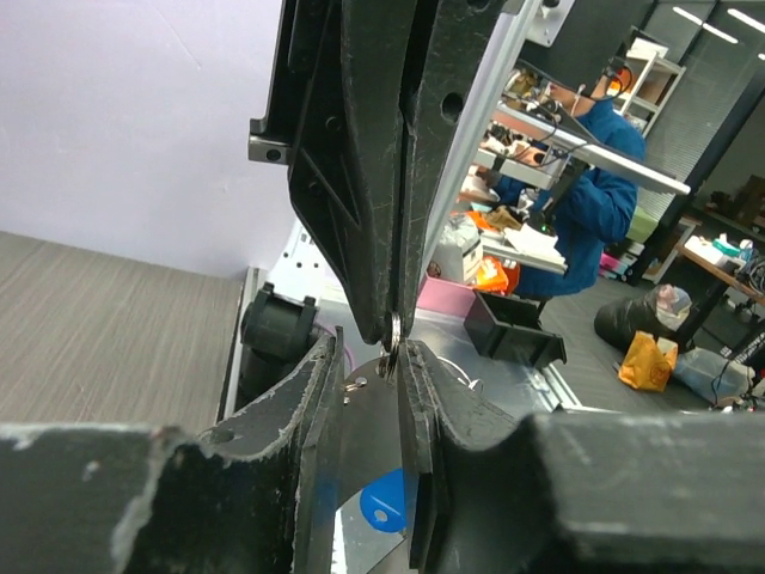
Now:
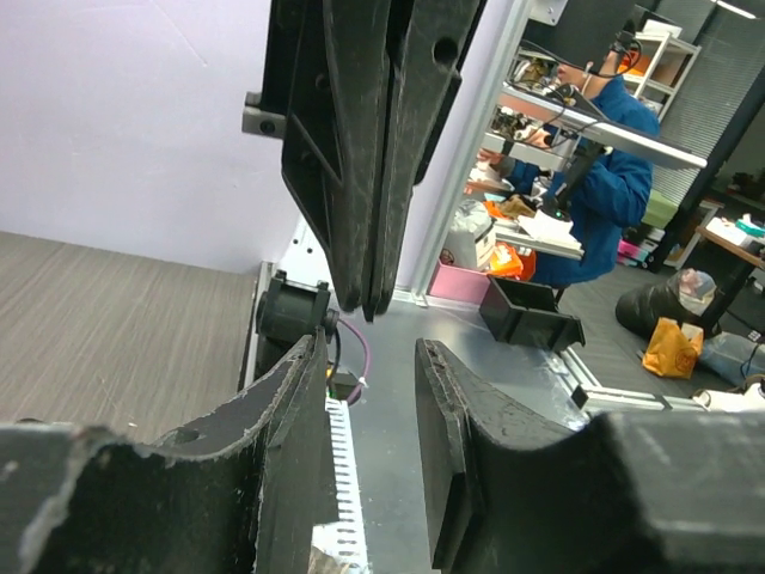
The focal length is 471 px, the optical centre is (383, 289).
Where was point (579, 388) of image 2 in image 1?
[559, 406]
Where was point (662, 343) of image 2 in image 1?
[638, 357]
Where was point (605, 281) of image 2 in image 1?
[586, 294]
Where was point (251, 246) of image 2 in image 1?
[238, 252]
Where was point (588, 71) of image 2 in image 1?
[580, 93]
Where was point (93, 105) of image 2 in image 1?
[82, 103]
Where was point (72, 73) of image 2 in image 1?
[61, 69]
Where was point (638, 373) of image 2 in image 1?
[614, 386]
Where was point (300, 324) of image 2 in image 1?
[284, 338]
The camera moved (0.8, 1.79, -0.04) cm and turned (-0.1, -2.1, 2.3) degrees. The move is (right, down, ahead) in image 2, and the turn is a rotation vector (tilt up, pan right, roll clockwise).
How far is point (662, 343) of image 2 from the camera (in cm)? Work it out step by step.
In image 1: (638, 357)
Lens distortion: small
Without the rotation = (638, 357) rotated by (0.1, 2.1, -2.3) degrees = (663, 347)
Shift in y = 347 - 343 = 4 px, too small to triangulate
Depth by eye ≈ 275.0 cm
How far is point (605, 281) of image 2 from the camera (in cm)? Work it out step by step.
In image 1: (586, 294)
Lens distortion: small
Without the rotation = (586, 294) rotated by (0.1, 2.1, -2.3) degrees = (607, 285)
Shift in y = 285 - 281 = 4 px, too small to triangulate
Depth by eye ≈ 393.0 cm
